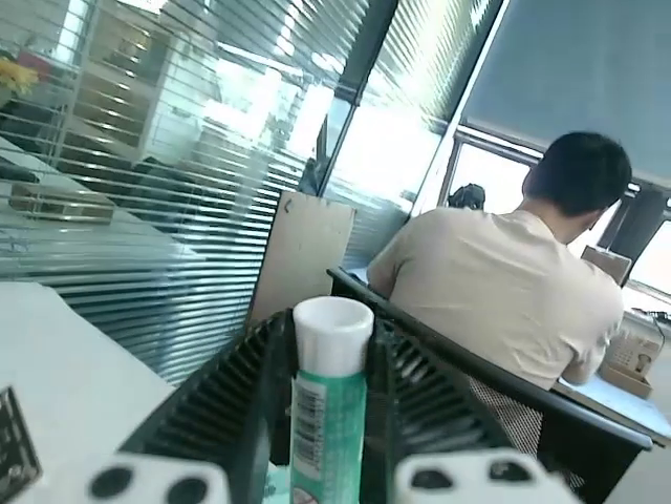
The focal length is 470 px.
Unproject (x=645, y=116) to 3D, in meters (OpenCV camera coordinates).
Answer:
(1.298, -0.588, 2.044)

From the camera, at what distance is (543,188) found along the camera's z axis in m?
0.908

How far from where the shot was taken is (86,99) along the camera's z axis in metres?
0.756

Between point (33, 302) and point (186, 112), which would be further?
point (186, 112)

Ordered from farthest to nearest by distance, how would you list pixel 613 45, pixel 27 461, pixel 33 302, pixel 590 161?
pixel 613 45 > pixel 590 161 > pixel 33 302 > pixel 27 461

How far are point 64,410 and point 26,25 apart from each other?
20.74 inches

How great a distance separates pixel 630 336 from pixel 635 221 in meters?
0.508

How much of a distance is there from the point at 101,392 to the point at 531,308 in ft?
2.252

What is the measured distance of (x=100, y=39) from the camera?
2.426ft

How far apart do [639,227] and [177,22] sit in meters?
1.995

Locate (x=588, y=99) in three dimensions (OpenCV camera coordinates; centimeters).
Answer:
(109.5, -68.6, 212.8)

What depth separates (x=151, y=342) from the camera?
3.492 ft

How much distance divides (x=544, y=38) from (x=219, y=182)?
1816 mm

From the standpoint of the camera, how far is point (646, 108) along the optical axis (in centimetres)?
204.1

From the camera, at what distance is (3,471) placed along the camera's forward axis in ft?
1.240

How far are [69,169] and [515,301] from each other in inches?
31.29

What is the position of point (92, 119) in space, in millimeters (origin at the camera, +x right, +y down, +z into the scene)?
(-413, -218, 778)

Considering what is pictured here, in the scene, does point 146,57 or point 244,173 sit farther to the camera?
point 244,173

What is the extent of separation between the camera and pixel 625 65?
6.787ft

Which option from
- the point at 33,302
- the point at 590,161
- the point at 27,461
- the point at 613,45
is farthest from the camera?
the point at 613,45

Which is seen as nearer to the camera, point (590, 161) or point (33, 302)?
point (33, 302)

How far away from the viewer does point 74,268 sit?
848 millimetres

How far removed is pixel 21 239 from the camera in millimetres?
747
